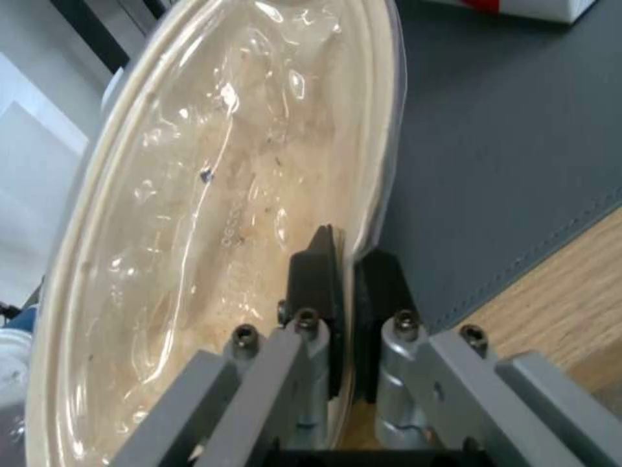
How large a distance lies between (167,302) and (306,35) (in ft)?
0.442

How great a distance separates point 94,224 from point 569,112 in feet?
0.819

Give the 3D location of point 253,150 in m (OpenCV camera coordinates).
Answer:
(-0.034, -0.036, 0.183)

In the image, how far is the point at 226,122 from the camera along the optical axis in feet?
0.611

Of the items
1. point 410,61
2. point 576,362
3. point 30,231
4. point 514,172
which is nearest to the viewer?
point 576,362

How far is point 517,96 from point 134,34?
3.406 feet

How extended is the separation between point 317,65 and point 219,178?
74mm

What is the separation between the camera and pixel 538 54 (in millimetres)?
168

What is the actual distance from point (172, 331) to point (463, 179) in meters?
0.169

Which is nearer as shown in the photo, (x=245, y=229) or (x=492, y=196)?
(x=492, y=196)

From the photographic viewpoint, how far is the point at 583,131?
13.3cm

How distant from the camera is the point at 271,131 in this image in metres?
0.180

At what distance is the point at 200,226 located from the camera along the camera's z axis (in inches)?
7.26

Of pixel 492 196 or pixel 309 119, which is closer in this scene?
pixel 492 196

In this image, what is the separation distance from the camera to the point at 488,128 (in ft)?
0.544

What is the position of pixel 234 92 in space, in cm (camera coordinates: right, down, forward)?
(-4.6, -6.2, 18.4)

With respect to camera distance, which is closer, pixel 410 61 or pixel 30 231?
pixel 410 61

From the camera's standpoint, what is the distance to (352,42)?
14.3cm

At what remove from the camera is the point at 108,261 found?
0.183m

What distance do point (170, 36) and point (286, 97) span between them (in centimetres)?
7.5

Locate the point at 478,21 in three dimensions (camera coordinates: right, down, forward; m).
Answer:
(0.114, -0.109, 0.214)

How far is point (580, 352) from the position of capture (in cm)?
10.0

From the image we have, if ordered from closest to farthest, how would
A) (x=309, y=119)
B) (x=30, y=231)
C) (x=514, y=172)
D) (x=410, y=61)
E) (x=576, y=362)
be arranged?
1. (x=576, y=362)
2. (x=514, y=172)
3. (x=309, y=119)
4. (x=410, y=61)
5. (x=30, y=231)
